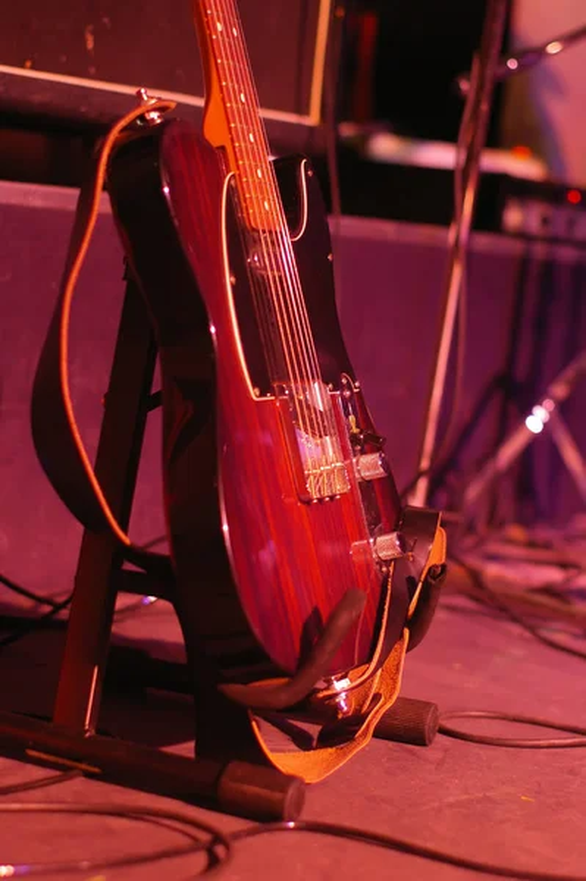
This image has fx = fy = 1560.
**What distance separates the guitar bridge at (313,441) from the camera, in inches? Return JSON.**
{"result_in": 43.4}

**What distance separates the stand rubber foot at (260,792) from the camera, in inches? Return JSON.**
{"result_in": 40.8}

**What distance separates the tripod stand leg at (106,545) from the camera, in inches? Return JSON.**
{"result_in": 43.4}

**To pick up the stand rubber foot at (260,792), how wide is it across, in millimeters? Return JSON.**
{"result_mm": 35}

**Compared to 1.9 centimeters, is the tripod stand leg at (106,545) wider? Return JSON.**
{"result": true}

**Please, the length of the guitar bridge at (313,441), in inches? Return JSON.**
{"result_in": 3.3}

